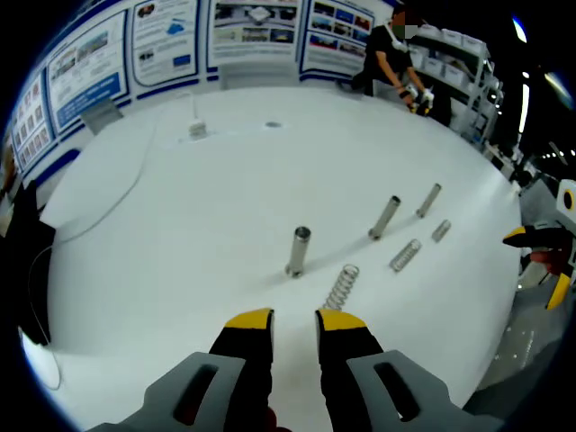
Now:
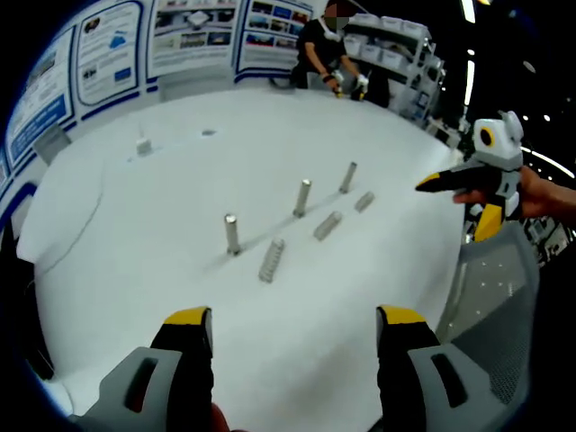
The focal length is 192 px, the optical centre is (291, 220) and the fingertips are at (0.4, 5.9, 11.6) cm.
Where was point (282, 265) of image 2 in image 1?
[352, 296]
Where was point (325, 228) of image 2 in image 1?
[403, 257]
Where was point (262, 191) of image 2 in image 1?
[334, 201]
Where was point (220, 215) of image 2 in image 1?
[282, 226]
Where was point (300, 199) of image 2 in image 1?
[382, 219]
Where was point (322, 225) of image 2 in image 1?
[401, 254]
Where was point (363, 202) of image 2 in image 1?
[440, 231]
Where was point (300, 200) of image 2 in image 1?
[382, 220]
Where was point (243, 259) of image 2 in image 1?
[306, 282]
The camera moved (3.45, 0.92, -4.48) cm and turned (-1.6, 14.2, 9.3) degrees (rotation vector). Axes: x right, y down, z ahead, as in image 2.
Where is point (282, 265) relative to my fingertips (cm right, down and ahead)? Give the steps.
In image 1: (352, 296)
Lens distortion: too large to triangulate
Depth ~ 21.4 cm
Right of the camera = (x - centre x) * depth / focal length = (282 - 291) * 21.4 / 192 = -1.0 cm
Down from the camera = (y - centre y) * depth / focal length = (265 - 220) * 21.4 / 192 = 5.0 cm
Offset = (right, down, depth) - fingertips = (-1.0, 5.0, 21.4) - (0.4, 5.9, 11.6) = (-1.4, -0.9, 9.8) cm
Between the fingers? no
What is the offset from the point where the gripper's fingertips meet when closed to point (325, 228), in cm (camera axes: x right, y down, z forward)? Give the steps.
In image 1: (403, 257)
Lens distortion: too large to triangulate
Depth ~ 25.2 cm
Right of the camera = (x - centre x) * depth / focal length = (325 - 291) * 25.2 / 192 = 4.5 cm
Down from the camera = (y - centre y) * depth / focal length = (228 - 220) * 25.2 / 192 = 1.1 cm
Offset = (right, down, depth) - fingertips = (4.5, 1.1, 25.2) - (0.4, 5.9, 11.6) = (4.1, -4.8, 13.6) cm
Between the fingers? no
